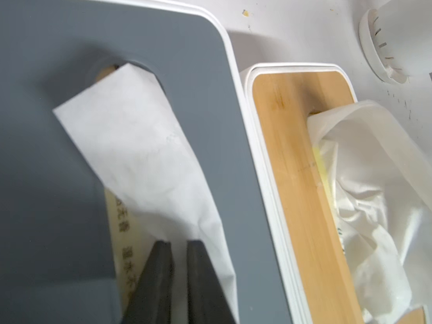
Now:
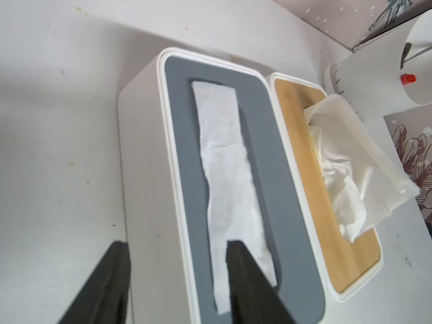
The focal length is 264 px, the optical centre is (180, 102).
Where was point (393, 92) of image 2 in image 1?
out of view
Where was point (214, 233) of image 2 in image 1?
hidden
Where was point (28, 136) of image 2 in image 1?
out of view
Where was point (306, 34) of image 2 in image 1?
out of view
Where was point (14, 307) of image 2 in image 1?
out of view
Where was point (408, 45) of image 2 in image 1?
out of view
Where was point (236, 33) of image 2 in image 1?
out of view
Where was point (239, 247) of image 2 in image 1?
on the gripper
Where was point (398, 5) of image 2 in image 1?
out of view
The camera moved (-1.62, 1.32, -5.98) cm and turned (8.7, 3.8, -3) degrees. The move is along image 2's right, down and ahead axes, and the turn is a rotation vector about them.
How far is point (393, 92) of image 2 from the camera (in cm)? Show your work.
In image 1: out of view, so can't triangulate
Depth by eye ≈ 40.0 cm
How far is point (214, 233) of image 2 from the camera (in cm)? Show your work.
In image 1: hidden, so can't triangulate
Depth by eye ≈ 14.2 cm
